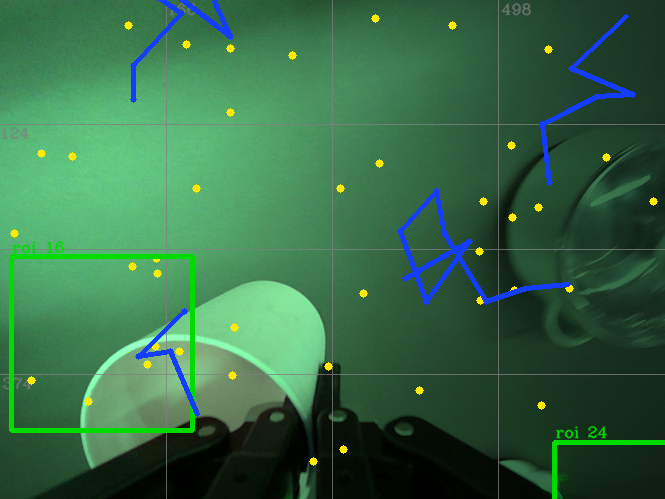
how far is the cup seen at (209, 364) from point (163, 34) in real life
Around 43.3 centimetres
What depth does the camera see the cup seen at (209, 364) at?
Around 18.0 centimetres
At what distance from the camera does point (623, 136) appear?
Around 44.8 centimetres
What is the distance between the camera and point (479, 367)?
Around 62.1 centimetres
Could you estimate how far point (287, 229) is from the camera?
Around 53.3 centimetres
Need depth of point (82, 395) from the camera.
Around 57.0 centimetres
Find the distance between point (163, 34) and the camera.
Around 45.8 centimetres
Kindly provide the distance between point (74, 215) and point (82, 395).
Around 26.2 centimetres
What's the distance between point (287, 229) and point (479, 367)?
Around 36.6 centimetres
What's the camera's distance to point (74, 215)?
Around 50.3 centimetres
